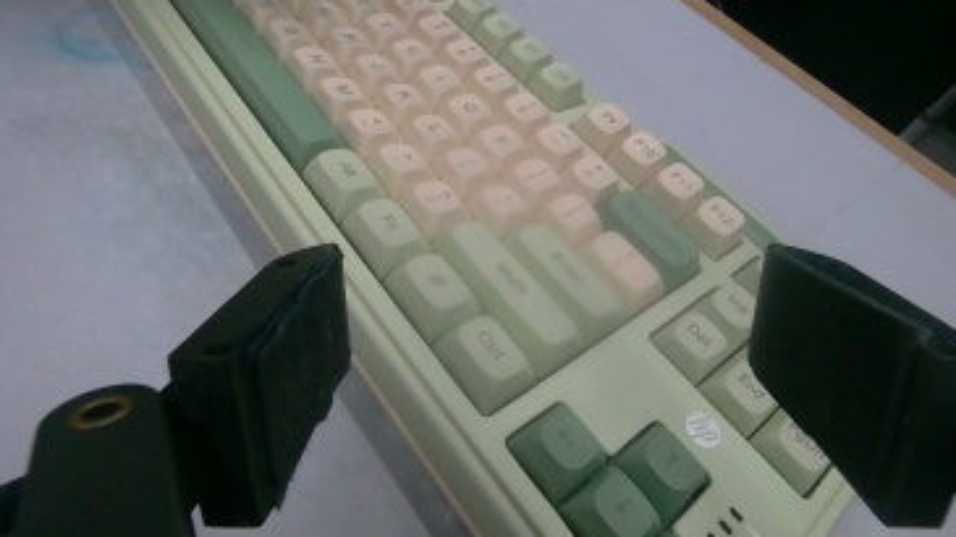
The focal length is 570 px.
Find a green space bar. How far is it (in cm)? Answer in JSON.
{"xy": [294, 124], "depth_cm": 17.6}
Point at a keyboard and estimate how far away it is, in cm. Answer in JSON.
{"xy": [553, 252], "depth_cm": 17.1}
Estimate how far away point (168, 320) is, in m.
0.15
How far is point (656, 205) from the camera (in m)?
0.20
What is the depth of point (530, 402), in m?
0.14
